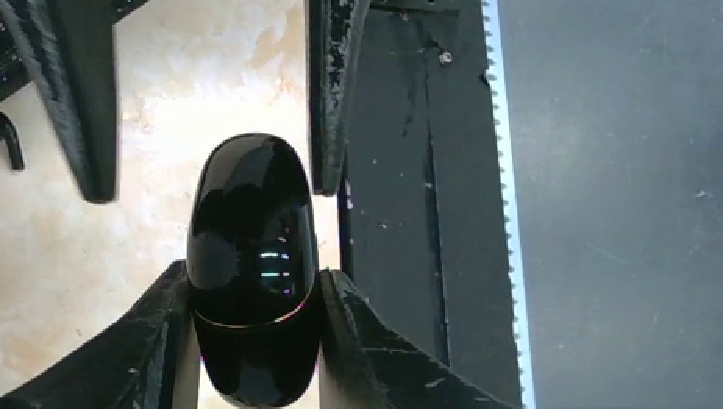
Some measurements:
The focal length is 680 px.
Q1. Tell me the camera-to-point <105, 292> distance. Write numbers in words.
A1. Thirty-three centimetres

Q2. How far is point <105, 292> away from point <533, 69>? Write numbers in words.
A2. Thirty-four centimetres

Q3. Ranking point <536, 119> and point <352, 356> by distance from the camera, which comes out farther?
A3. Point <536, 119>

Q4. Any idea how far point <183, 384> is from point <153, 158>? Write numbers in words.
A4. Twenty-seven centimetres

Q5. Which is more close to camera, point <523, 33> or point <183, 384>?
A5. Point <183, 384>

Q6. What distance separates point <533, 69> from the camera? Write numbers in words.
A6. Fifty centimetres

